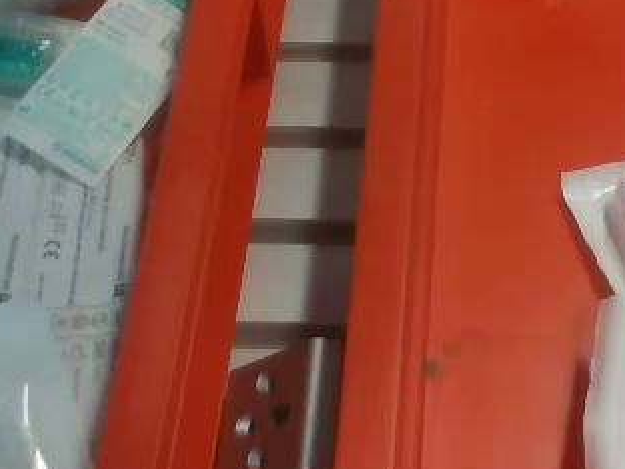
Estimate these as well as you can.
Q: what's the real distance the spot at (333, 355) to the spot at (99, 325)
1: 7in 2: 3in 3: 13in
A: 2
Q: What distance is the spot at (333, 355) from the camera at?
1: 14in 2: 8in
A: 1
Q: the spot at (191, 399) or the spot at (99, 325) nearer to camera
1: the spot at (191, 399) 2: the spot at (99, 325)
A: 1
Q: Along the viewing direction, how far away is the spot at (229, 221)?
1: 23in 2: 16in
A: 2
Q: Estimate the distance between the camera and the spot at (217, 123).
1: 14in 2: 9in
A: 1
